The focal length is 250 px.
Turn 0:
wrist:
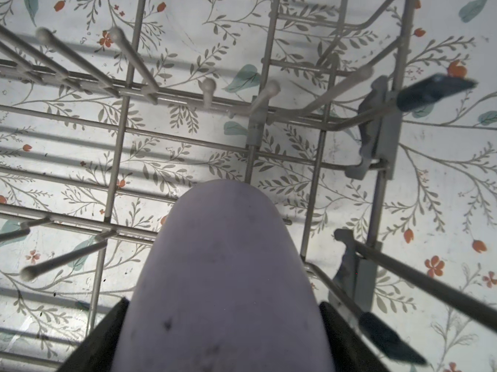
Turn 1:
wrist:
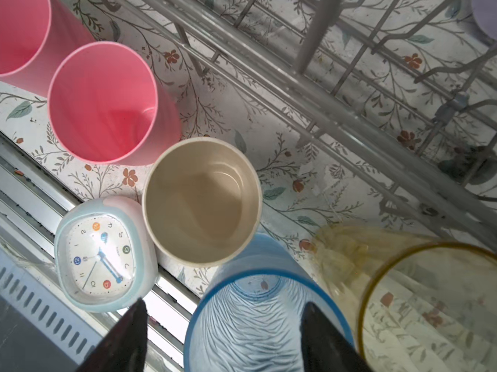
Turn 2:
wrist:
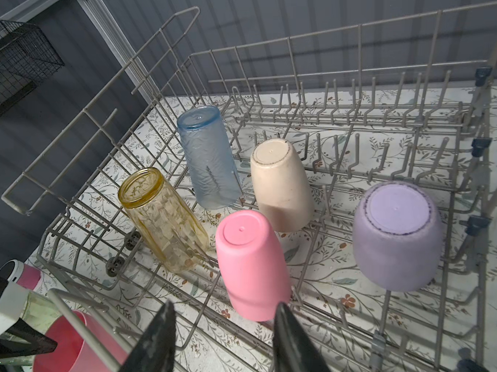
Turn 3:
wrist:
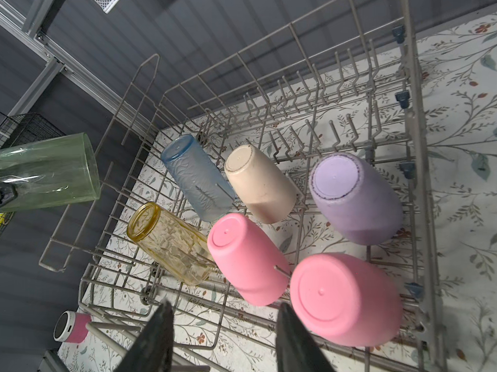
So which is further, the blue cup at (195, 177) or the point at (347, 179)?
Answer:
the blue cup at (195, 177)
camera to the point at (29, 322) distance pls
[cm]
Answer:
64.0 cm
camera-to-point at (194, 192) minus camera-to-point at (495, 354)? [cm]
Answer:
16.4 cm
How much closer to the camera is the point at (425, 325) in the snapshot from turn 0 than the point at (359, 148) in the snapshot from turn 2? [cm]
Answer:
22.9 cm
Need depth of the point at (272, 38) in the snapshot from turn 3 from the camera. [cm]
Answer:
54.5 cm
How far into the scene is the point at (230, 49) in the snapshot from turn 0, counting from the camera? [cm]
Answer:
19.7 cm
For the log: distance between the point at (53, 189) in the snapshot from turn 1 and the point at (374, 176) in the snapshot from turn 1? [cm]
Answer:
34.8 cm
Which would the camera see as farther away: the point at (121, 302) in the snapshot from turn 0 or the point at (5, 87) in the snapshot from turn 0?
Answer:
the point at (5, 87) in the snapshot from turn 0
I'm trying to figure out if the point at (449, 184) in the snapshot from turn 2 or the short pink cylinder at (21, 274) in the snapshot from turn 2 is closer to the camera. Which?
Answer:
the point at (449, 184) in the snapshot from turn 2
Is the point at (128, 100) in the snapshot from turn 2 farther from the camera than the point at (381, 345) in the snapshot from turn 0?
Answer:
yes
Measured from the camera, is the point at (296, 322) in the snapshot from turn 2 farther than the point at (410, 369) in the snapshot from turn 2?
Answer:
no
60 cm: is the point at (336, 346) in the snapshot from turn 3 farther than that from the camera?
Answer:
no
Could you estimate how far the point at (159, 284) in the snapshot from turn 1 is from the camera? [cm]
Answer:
26.3 cm
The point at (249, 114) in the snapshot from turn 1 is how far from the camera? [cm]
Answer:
26.2 cm
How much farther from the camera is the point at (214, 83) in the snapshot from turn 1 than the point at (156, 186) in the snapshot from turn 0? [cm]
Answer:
6.6 cm
